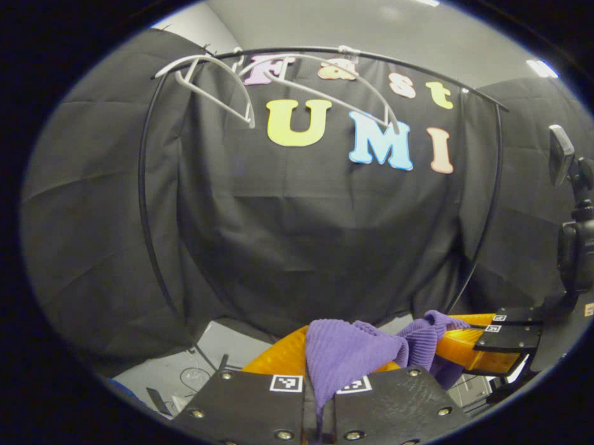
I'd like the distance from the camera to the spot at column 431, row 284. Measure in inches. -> I'd estimate 40.0 inches.
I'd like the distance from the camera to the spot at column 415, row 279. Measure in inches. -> I'd estimate 39.0 inches.
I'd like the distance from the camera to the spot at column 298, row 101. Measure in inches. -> I'd estimate 33.0 inches.
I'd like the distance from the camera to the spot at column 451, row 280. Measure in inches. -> I'd estimate 37.1 inches.
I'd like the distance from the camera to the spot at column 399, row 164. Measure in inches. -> I'd estimate 33.8 inches.
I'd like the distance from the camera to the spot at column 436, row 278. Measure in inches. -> I'd estimate 39.5 inches.
